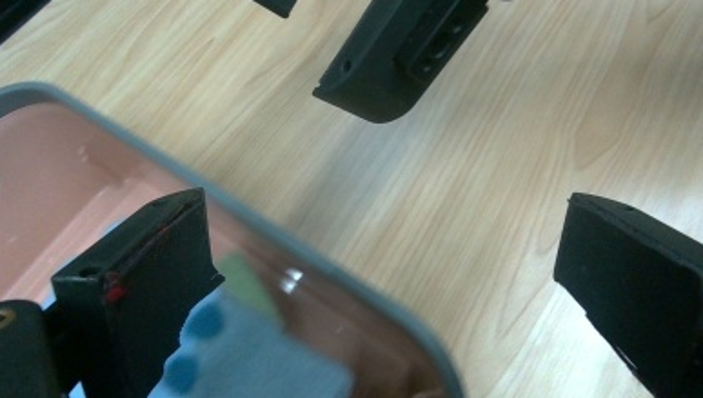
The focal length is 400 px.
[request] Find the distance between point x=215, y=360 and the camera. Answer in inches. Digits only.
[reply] 7.7
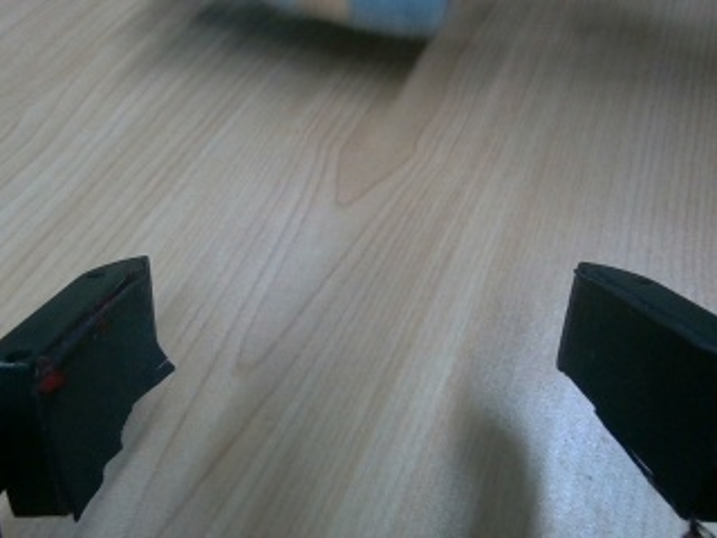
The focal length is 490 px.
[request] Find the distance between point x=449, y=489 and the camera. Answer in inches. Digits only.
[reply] 4.2
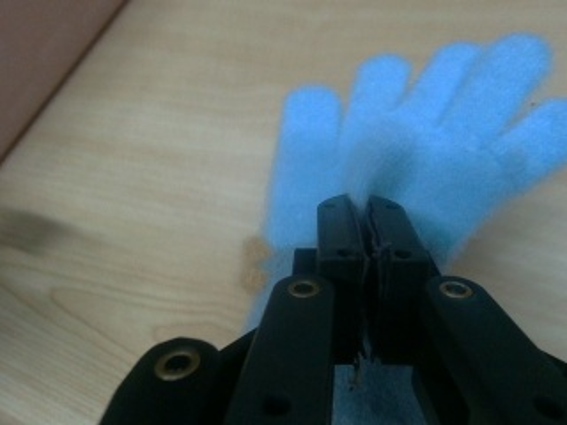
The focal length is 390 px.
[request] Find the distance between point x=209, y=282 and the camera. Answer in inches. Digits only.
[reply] 6.4
